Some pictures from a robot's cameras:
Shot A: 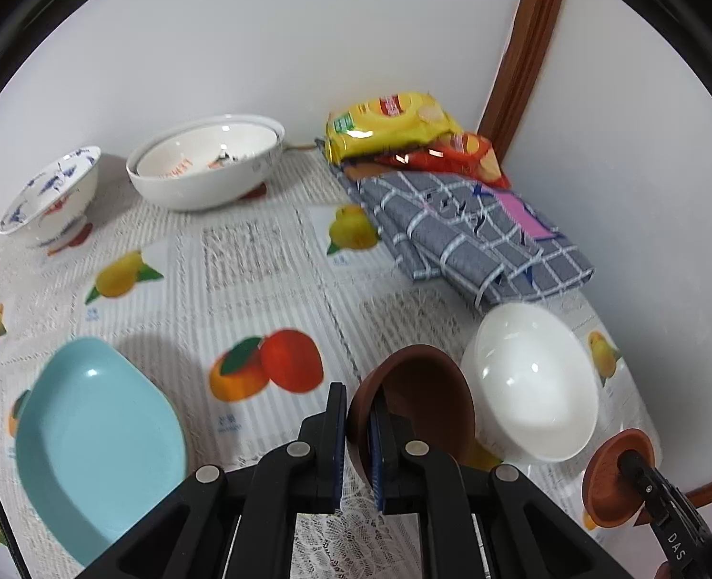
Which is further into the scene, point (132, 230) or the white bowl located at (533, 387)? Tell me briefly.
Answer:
I think point (132, 230).
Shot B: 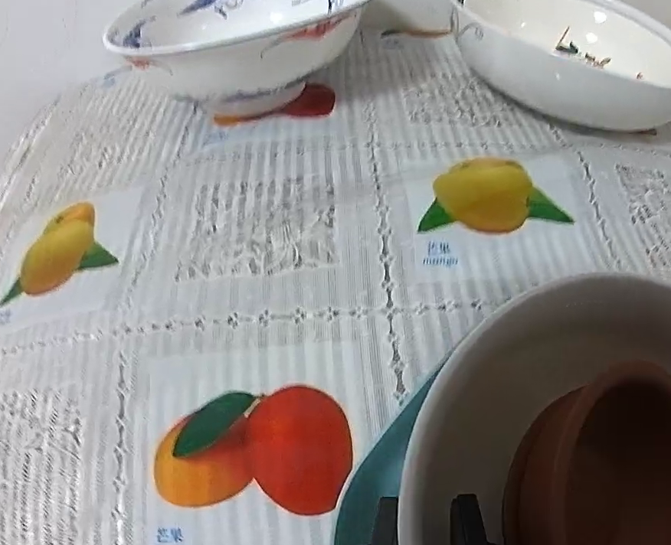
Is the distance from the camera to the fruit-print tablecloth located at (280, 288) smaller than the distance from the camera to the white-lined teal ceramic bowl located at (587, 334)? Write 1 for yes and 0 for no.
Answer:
0
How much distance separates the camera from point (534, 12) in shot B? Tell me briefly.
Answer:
It's 33.4 cm away.
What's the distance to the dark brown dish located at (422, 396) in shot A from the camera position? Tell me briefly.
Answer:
13.2 cm from the camera.
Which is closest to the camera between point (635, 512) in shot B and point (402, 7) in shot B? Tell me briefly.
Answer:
Pretty sure it's point (635, 512) in shot B.
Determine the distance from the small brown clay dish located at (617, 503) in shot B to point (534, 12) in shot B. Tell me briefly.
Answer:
My estimate is 38.3 cm.
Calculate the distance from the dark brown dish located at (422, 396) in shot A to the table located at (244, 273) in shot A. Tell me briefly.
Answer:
Approximately 18.5 cm.
